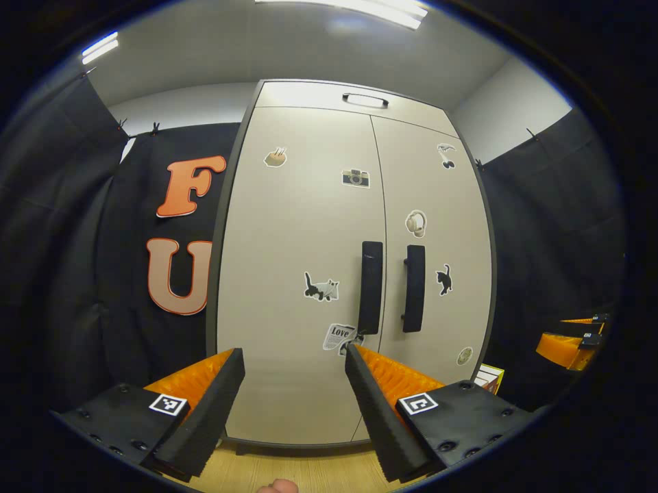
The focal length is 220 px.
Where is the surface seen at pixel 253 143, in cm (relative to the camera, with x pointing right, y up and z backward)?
(-14.1, 23.6, -37.4)

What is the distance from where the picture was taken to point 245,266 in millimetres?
320

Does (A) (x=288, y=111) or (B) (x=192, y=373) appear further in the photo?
(A) (x=288, y=111)

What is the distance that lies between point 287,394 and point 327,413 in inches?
3.69

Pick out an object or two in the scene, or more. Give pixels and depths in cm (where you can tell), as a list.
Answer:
- beige shoe cabinet (295, 239): 34.1 cm
- small box (489, 377)

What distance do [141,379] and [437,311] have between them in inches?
49.38

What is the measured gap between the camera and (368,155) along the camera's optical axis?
0.40 metres

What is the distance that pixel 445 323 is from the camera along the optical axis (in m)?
0.35

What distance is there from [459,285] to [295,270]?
31.7cm

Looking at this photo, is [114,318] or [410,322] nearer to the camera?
[410,322]

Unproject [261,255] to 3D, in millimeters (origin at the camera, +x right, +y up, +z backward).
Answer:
(-104, -16, -328)

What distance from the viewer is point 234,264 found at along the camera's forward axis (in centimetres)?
31.7

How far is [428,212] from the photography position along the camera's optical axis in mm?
386

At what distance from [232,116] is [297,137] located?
988 mm

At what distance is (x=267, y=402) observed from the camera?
10.88 inches

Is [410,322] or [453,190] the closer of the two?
[410,322]

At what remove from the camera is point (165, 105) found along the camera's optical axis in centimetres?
87.0

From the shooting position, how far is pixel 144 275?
0.69 metres
